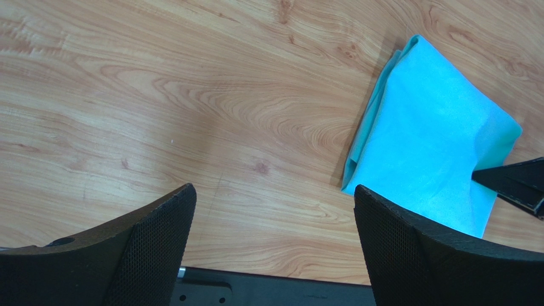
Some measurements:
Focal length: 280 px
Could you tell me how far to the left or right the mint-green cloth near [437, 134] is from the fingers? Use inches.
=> 8.0 inches to the right.
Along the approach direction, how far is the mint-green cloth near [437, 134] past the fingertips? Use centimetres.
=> ~16.4 centimetres.
